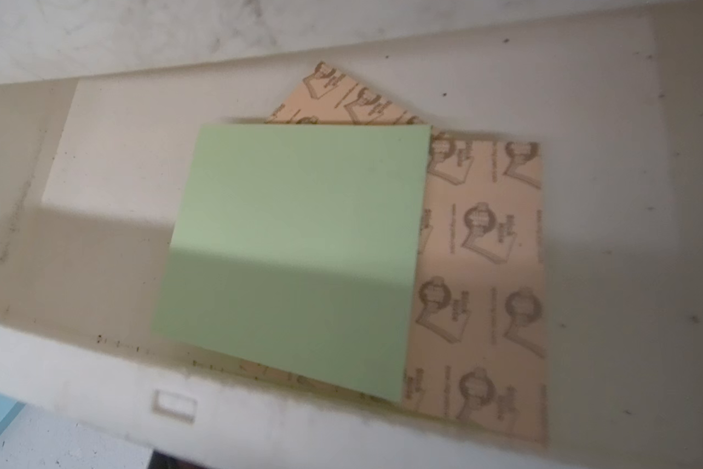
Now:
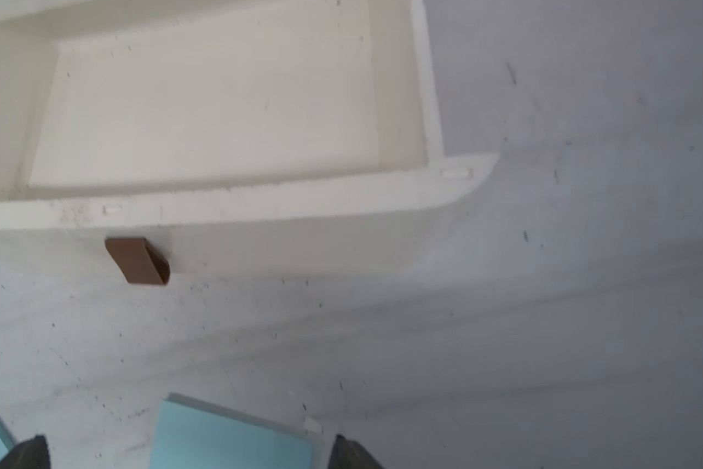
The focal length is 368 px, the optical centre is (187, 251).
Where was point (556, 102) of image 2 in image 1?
out of view
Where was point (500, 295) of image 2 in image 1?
out of view
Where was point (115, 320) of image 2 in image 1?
out of view
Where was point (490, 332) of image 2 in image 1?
out of view
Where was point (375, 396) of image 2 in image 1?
out of view
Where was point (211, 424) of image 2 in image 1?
out of view
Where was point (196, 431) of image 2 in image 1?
out of view
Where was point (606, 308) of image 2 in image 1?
out of view
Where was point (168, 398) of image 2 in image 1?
out of view
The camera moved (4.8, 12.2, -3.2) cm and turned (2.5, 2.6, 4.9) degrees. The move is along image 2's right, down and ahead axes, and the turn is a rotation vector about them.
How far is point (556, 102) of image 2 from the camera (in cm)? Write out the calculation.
In image 1: out of view, so can't triangulate
Depth ≈ 18.3 cm
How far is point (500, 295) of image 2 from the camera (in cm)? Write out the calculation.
In image 1: out of view, so can't triangulate
Depth ≈ 16.6 cm
